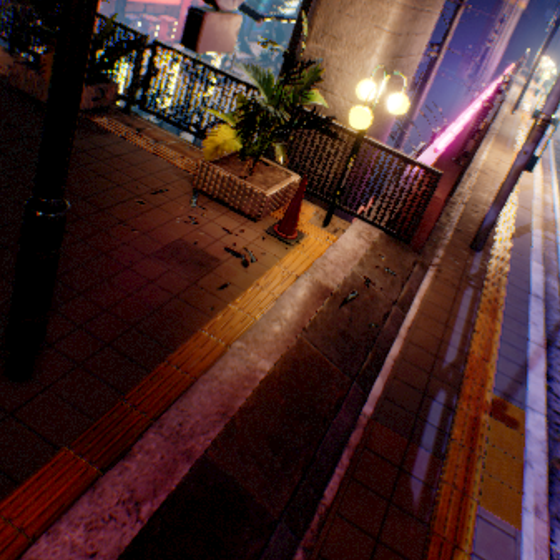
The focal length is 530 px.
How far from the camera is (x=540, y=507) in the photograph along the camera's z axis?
187 inches

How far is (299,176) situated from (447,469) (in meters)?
4.15

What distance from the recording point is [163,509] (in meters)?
3.60

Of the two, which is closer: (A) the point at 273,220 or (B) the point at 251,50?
(A) the point at 273,220

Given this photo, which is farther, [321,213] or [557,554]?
[321,213]

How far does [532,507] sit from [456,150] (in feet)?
22.4

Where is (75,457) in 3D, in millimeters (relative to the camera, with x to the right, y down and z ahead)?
(-1247, 1058, 3726)

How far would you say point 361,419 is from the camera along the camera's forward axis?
195 inches

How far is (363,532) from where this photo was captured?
4.11 metres

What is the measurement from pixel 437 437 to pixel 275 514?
184 centimetres

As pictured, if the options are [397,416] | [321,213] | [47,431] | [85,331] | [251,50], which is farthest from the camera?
[251,50]

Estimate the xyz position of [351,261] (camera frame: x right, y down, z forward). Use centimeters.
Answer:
(93, -27, 666)

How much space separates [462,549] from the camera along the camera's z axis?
423 cm

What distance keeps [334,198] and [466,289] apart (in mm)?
2318

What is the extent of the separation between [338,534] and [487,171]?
1120 centimetres

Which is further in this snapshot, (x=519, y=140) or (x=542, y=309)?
(x=519, y=140)

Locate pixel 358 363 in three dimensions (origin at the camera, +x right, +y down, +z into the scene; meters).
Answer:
(0.81, 0.77, 5.43)

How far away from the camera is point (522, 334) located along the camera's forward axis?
6.95 metres

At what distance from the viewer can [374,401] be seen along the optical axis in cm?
518

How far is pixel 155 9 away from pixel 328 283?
34440 millimetres

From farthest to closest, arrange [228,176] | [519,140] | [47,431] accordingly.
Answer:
[519,140] > [228,176] > [47,431]

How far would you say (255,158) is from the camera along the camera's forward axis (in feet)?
24.4

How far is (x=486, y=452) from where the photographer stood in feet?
16.6
